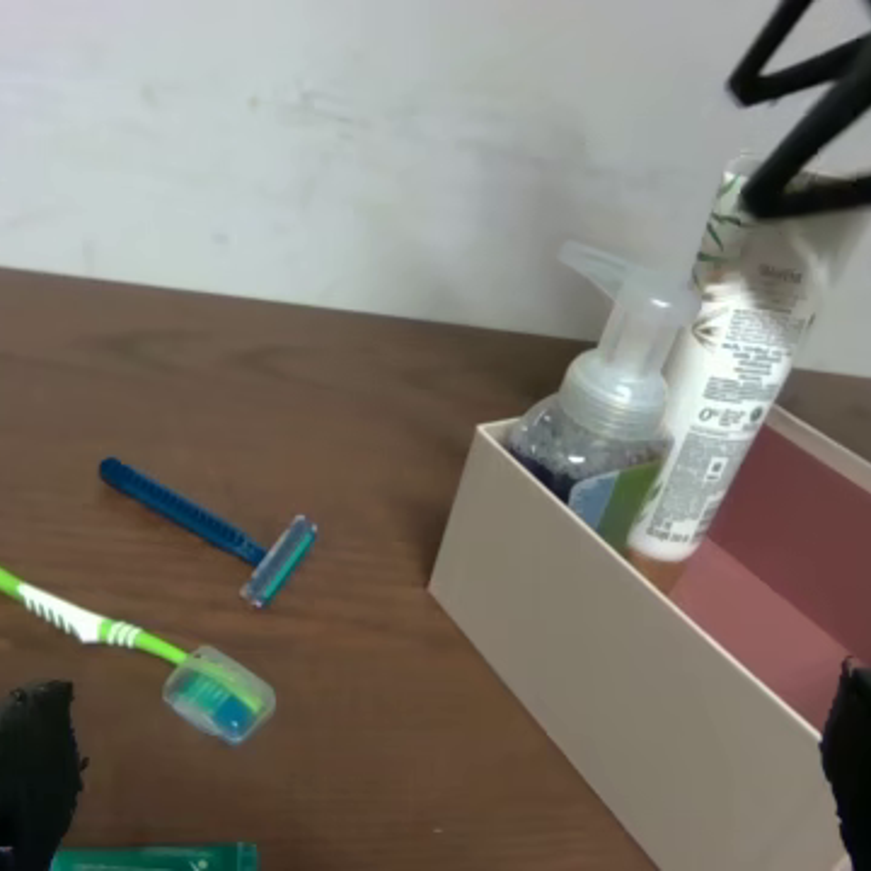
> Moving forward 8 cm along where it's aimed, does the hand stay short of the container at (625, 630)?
Yep.
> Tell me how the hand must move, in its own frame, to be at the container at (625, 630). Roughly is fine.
Right 7 cm; down 11 cm; forward 15 cm.
